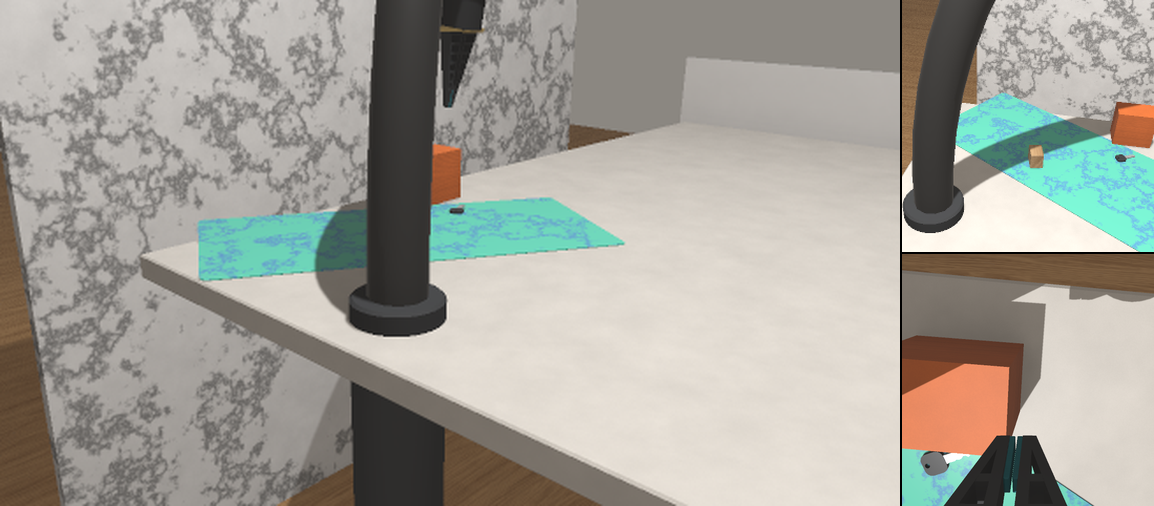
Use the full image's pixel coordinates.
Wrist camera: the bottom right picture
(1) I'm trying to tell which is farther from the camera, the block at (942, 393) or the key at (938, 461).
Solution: the key
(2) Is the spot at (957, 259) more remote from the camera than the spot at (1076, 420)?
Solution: yep
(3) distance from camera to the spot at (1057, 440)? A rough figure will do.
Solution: ~10 inches
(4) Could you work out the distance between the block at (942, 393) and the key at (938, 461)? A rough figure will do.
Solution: ~4 inches
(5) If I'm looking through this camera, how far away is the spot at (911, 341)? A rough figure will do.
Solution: ~9 inches
